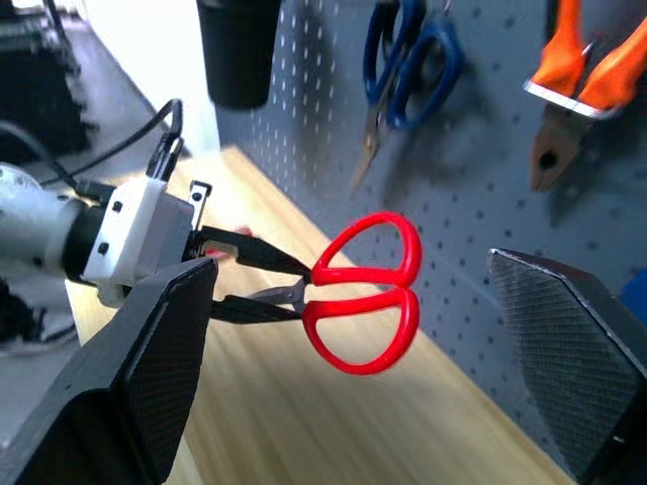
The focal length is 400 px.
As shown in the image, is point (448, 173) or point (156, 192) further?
point (448, 173)

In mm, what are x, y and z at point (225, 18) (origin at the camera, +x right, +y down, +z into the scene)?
(-77, -186, 331)

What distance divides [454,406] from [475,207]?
0.171m

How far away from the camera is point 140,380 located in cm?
6.3

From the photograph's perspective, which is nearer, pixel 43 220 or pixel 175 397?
pixel 175 397

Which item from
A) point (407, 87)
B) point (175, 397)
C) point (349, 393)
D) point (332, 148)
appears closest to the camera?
point (175, 397)

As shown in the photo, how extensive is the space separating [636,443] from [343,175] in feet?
1.298

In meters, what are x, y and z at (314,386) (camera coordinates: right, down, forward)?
(-0.002, 0.129, 0.347)

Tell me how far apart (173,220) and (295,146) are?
1.115 feet

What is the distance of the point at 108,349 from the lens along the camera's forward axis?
0.064 meters

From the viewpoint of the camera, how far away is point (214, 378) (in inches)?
13.91

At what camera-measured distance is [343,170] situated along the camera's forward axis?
1.433 ft

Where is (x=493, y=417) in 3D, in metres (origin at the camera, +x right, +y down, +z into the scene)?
(0.147, 0.149, 0.327)

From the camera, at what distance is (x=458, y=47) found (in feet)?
0.797

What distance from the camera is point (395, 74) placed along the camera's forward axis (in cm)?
27.5

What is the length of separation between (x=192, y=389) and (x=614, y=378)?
0.079 m

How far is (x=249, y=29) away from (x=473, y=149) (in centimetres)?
21.4

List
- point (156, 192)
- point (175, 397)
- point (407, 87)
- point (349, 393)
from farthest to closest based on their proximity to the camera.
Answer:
point (349, 393), point (407, 87), point (156, 192), point (175, 397)

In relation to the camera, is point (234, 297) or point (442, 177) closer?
point (234, 297)

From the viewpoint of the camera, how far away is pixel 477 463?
0.986 feet

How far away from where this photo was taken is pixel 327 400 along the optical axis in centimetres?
33.8

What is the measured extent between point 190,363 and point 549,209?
0.775 feet

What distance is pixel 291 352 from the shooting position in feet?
1.225
